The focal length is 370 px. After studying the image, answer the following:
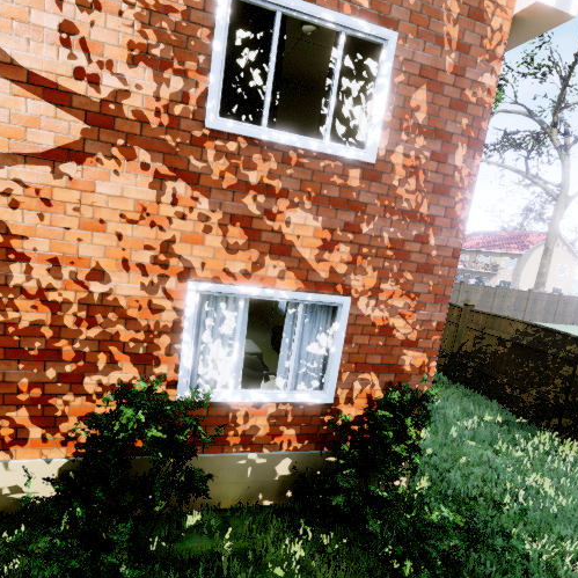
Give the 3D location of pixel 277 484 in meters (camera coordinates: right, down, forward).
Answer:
(-0.17, 2.59, 4.80)

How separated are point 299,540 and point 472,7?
254 inches

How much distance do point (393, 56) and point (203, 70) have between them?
2.16 metres

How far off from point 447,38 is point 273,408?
15.9ft

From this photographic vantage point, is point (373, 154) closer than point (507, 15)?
Yes

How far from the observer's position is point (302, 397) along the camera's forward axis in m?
4.69

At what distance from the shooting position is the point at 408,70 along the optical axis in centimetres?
450

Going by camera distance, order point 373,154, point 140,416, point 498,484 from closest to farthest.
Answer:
1. point 140,416
2. point 373,154
3. point 498,484

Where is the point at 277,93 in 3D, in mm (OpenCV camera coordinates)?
(-149, -2151, 4175)

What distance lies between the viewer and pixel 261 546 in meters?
4.02

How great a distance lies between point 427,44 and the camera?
4.53 meters

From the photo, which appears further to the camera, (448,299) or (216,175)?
(448,299)

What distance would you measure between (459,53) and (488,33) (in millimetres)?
468

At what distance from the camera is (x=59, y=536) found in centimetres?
263

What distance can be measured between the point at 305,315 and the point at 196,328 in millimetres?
1369

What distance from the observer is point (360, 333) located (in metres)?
4.85

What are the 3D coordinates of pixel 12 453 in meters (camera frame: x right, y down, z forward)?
(-2.95, 1.75, 3.63)

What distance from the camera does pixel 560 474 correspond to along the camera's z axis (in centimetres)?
685

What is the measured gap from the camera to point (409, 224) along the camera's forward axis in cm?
483

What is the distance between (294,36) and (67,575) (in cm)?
737

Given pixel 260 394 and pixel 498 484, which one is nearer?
pixel 260 394

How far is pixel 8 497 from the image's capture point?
12.1ft

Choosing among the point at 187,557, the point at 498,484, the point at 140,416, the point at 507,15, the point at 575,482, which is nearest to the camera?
the point at 140,416
